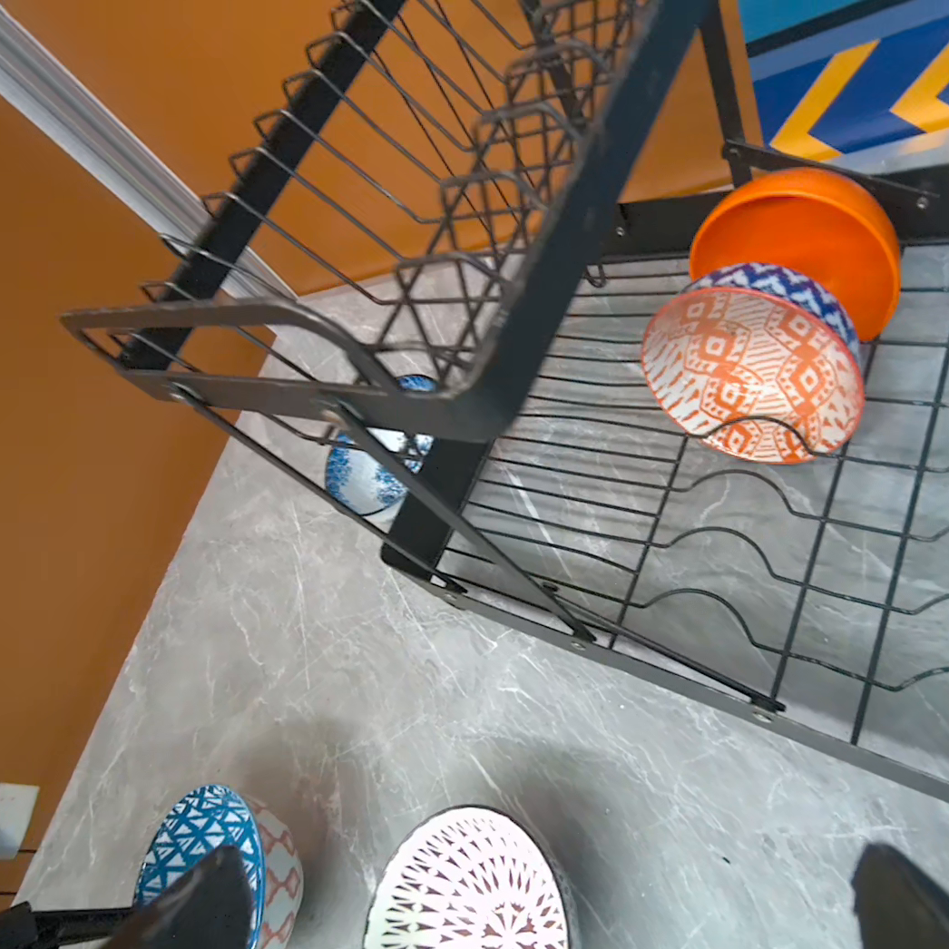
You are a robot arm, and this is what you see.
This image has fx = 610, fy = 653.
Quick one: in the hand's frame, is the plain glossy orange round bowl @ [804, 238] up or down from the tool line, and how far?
Up by 0.070 metres
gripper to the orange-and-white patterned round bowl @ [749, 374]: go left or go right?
Right
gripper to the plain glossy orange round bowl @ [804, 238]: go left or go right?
Right
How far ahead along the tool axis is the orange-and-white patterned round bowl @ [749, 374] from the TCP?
0.304 metres
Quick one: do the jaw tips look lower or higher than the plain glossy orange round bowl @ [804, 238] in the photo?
Lower
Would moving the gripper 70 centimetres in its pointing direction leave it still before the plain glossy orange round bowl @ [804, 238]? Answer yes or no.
No
